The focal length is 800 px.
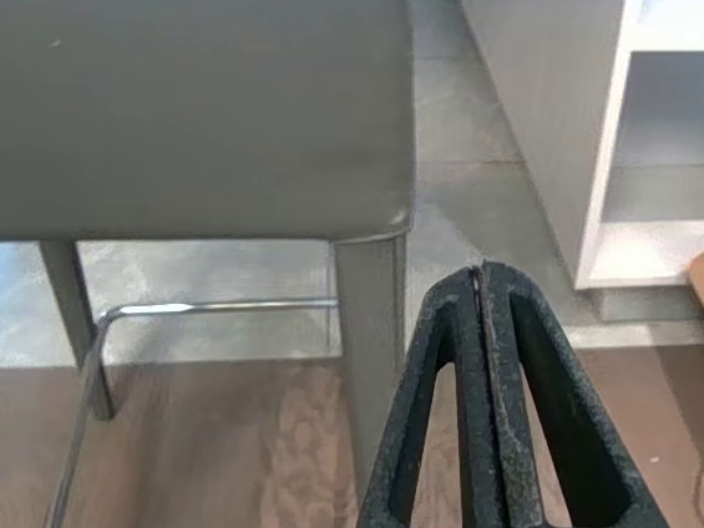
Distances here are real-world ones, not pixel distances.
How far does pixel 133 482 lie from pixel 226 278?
430 millimetres

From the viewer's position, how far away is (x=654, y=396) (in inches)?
42.94

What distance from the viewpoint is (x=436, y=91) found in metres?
1.971

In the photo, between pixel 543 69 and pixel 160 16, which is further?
pixel 543 69

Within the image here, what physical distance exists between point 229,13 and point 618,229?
3.119 ft

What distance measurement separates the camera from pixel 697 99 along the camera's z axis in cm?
133.5

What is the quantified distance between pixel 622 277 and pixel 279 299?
506mm

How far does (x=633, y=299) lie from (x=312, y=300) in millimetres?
497

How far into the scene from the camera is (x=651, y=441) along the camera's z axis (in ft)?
3.345

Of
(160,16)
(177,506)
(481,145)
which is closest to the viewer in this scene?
(160,16)

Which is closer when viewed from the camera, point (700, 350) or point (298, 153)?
point (298, 153)

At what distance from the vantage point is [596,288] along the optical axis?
1.226m

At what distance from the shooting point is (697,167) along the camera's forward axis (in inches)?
53.92

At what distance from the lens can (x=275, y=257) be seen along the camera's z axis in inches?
55.22

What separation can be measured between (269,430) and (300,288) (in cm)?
31.5

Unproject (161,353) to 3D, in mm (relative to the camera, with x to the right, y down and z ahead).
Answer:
(-280, 134, 1212)

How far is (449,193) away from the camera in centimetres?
157.7

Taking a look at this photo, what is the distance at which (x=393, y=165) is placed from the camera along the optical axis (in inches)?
17.28

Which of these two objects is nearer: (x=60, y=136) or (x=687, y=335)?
(x=60, y=136)

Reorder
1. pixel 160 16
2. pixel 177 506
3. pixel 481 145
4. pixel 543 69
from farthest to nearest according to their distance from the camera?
pixel 481 145 > pixel 543 69 > pixel 177 506 > pixel 160 16

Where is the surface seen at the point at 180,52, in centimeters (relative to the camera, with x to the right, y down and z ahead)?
(-8.2, -10.2, 40.4)

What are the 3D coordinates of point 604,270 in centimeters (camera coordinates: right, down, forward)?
(36.3, 1.0, 113.0)

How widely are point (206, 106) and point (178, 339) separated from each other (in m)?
0.857
